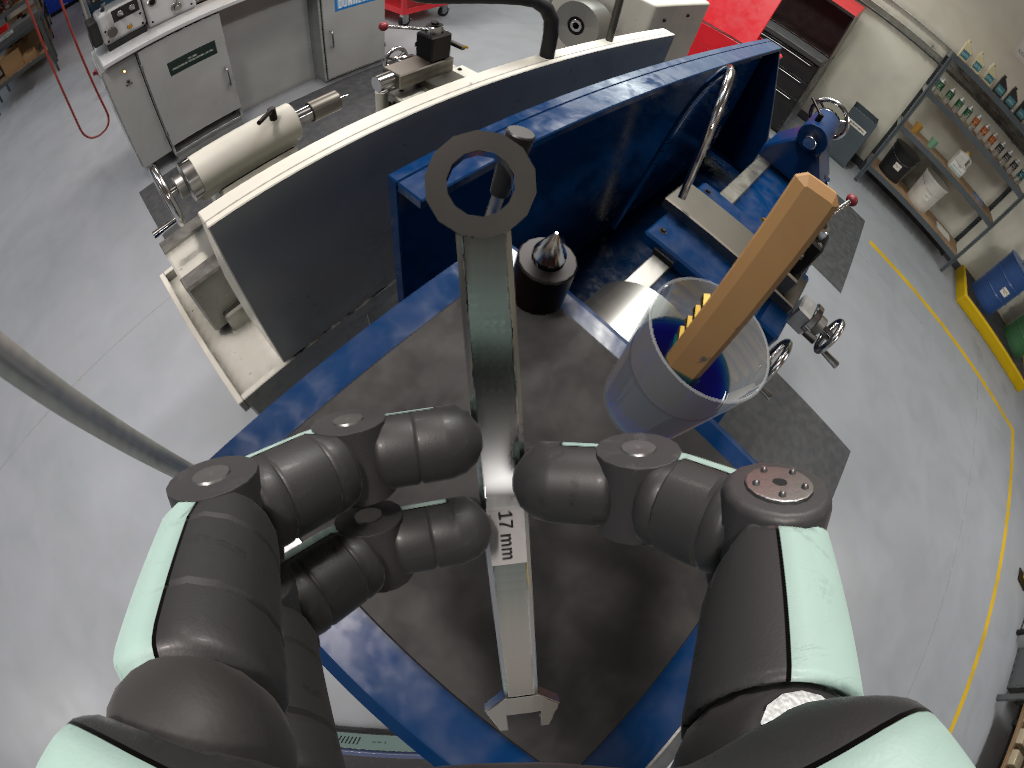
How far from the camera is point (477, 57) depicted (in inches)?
112.85

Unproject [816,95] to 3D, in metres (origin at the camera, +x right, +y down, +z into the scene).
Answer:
(3.057, -2.896, 3.237)

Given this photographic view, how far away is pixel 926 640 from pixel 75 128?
702.9 cm

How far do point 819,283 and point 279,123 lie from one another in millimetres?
2935

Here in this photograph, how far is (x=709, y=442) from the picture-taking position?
35.1cm

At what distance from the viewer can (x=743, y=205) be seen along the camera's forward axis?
40.35 inches

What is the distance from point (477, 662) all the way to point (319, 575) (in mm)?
204

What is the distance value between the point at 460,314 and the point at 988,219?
4.926 meters

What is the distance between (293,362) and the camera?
0.987 meters

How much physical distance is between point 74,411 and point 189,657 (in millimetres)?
314

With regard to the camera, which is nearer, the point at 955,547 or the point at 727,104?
the point at 727,104

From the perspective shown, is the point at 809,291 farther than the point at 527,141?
Yes

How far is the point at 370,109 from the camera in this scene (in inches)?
94.80

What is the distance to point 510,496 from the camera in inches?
5.62

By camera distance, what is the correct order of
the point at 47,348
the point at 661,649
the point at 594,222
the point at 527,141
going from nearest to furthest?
the point at 661,649 < the point at 527,141 < the point at 594,222 < the point at 47,348

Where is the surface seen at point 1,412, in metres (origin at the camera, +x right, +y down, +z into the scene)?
(-2.620, 0.146, 1.284)

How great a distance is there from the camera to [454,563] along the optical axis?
12.9 cm

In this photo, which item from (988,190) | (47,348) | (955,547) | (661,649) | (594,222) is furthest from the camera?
(988,190)

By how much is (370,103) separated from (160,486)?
2.464 metres

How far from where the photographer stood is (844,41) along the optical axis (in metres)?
2.582

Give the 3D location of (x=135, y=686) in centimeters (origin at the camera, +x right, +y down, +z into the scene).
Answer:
(-4.2, 3.4, 3.1)

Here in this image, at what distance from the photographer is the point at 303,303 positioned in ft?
2.884

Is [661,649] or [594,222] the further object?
[594,222]
